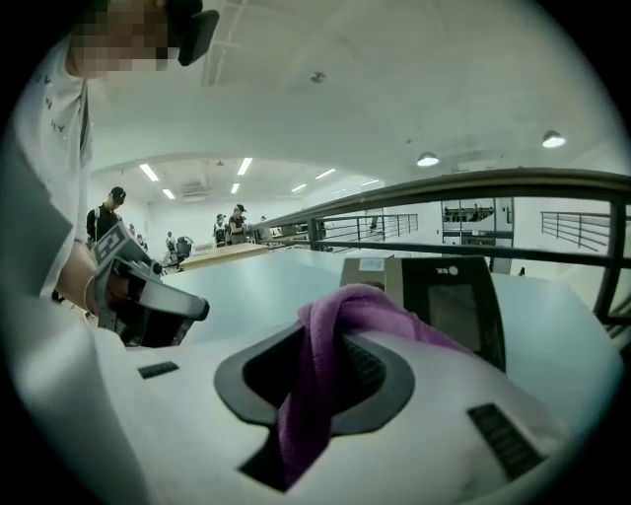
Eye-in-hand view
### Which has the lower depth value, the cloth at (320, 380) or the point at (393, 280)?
cloth at (320, 380)

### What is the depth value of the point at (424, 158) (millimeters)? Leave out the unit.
2585

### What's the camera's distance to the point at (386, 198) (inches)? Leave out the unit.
21.9

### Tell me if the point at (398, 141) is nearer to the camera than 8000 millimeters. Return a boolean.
true

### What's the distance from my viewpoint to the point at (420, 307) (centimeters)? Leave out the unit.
10.8

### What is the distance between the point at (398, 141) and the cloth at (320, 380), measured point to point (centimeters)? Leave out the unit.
476.6

